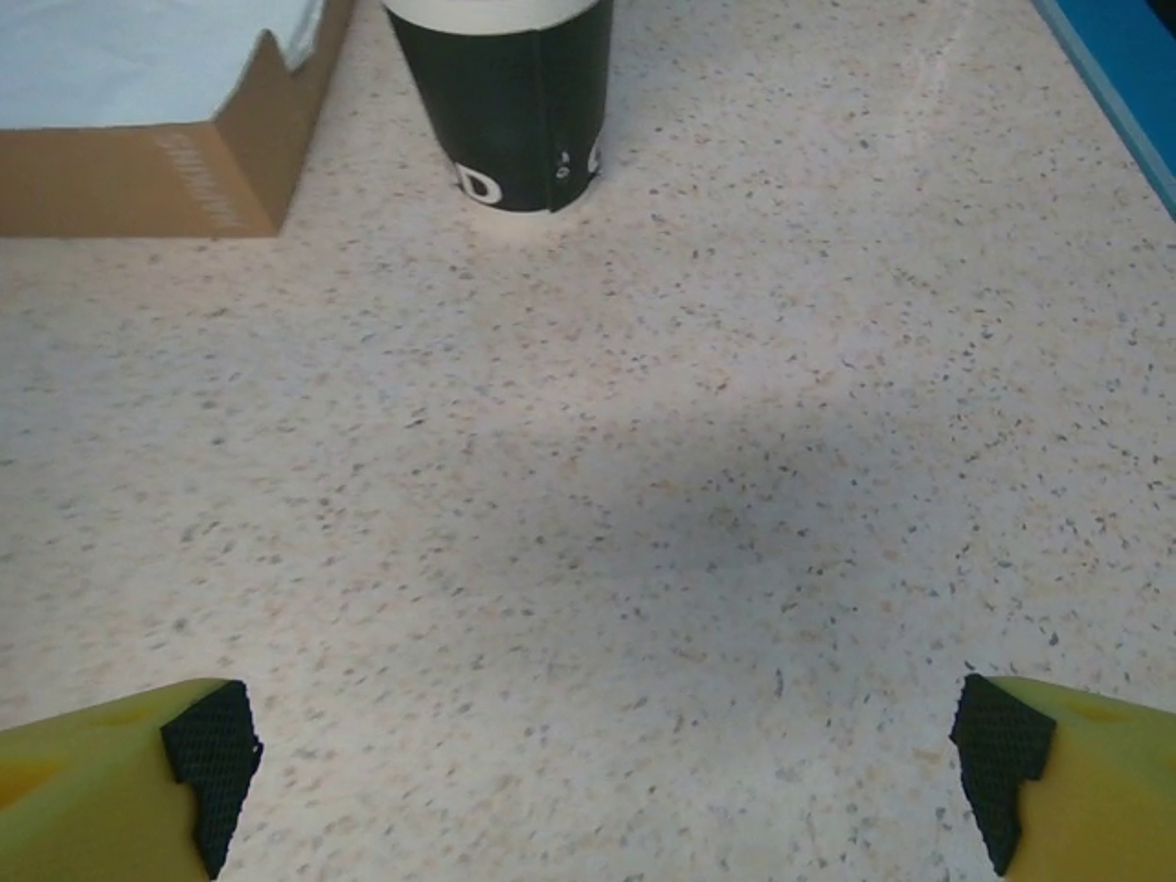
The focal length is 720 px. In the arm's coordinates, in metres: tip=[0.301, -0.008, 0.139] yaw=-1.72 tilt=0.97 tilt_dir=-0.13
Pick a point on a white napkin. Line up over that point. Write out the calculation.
White napkin: at (83, 63)
Going straight down, the gripper lands at: (613, 791)
Error right in the image ≈ -0.212 m
Error up in the image ≈ 0.265 m
Image right, in the arm's axes = (cos(yaw), sin(yaw)) = (cos(-1.72), sin(-1.72)) = (-0.149, -0.989)
Image up, in the arm's axes = (-sin(yaw), cos(yaw)) = (0.989, -0.149)
Move = error right × image right + error up × image up = -0.212 × (-0.149, -0.989) + 0.265 × (0.989, -0.149) = (0.294, 0.170) m
Goal = tip + move = (0.301, -0.008) + (0.294, 0.170) = (0.595, 0.162) m
Distance to move = √(0.294² + 0.170²) = 0.340 m
Lined up before moving (within 0.02 m)? 0.340 ≥ 0.02, so no
